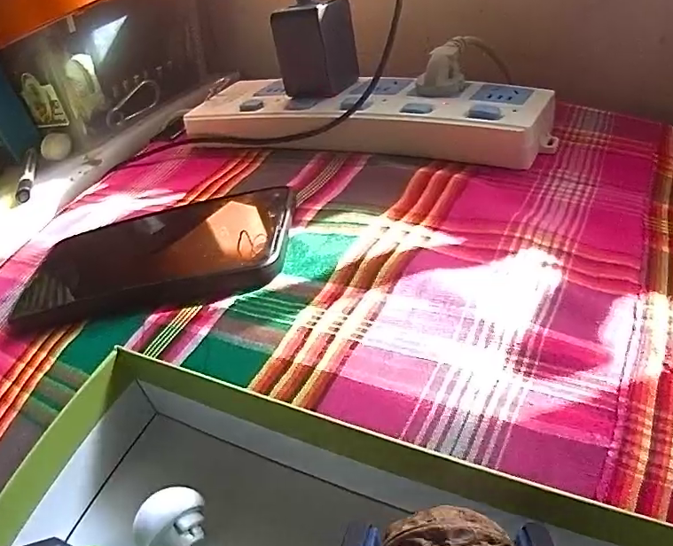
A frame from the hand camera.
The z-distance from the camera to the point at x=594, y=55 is 360 mm.
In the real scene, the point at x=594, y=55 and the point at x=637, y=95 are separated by 44 mm, point to point.
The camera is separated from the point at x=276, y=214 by 267 mm.
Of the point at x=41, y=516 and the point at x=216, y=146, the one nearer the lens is the point at x=41, y=516.
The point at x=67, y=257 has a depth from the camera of 293 mm.
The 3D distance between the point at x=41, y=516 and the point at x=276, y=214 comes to 170 mm.
